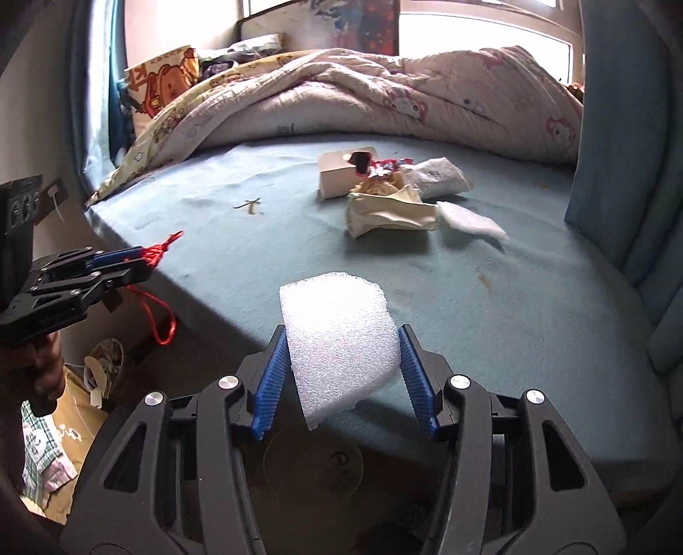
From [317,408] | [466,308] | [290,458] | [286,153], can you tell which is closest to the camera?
[317,408]

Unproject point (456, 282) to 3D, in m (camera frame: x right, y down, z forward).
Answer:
(0.094, 0.011, 0.204)

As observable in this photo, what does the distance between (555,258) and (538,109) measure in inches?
13.75

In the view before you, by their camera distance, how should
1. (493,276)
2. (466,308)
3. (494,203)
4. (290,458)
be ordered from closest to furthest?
1. (466,308)
2. (493,276)
3. (494,203)
4. (290,458)

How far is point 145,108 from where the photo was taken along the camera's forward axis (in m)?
0.539

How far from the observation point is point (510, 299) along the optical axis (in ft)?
0.607

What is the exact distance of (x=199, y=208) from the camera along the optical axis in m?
0.337

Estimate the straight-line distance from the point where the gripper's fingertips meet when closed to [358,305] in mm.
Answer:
20

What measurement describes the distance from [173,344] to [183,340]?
6.0 centimetres

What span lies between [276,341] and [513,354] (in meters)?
0.156

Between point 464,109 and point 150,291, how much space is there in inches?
24.27

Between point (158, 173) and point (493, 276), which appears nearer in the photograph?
point (493, 276)

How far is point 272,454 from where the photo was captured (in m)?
0.535

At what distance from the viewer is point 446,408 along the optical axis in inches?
2.71

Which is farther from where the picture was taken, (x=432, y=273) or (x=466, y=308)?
(x=432, y=273)

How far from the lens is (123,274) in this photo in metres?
0.143

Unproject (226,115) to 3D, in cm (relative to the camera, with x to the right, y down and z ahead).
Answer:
(-28.9, -38.4, 52.7)

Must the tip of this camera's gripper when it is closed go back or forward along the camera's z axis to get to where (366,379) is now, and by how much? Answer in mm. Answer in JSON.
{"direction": "back", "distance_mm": 21}

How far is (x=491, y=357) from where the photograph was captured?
0.151 meters

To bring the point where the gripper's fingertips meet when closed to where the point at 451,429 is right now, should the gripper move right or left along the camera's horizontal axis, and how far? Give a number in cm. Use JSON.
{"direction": "right", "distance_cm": 3.1}

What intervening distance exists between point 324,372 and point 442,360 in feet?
0.164

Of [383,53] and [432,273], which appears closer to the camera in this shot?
[432,273]

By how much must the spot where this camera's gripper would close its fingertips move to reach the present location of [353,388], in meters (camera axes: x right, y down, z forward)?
(0.003, 0.015, -0.023)

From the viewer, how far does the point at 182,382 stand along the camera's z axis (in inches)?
35.85

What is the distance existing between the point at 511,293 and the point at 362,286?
0.142 meters

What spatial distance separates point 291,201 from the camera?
12.75 inches

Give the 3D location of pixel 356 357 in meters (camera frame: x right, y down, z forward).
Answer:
(0.006, 0.039, 0.113)
